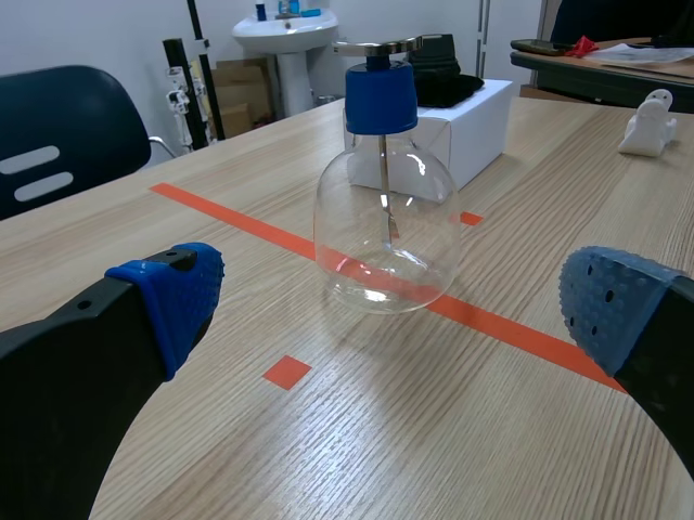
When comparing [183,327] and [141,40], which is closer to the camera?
[183,327]

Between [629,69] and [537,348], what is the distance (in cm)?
74.8

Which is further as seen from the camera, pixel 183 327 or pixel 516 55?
pixel 516 55

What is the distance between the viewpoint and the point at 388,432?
0.202 metres

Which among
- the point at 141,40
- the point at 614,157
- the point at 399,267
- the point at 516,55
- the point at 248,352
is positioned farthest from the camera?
the point at 141,40

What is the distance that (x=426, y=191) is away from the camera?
0.735ft

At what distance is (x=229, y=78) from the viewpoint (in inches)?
89.57

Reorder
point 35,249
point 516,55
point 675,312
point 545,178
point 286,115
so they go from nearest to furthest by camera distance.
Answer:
point 675,312 → point 35,249 → point 545,178 → point 516,55 → point 286,115

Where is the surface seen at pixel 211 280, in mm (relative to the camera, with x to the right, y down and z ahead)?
(-34, 3, 105)

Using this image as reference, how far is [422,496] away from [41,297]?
0.301m

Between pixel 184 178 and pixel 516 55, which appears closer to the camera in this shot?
pixel 184 178

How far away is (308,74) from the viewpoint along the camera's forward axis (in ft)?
7.819

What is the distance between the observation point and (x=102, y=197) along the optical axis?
459mm

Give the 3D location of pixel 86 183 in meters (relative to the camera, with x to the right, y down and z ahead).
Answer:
(-0.519, -0.166, 0.830)

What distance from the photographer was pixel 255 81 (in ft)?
7.578

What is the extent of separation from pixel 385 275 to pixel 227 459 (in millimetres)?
120

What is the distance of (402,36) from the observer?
2.264m

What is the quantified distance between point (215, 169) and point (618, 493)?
0.480m

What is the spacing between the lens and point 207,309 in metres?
0.104

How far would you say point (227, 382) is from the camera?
0.768 feet

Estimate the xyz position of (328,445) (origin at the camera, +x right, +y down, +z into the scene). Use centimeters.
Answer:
(-1.1, 8.4, 19.9)

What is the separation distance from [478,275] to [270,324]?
0.482 ft

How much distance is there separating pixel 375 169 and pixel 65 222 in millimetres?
352
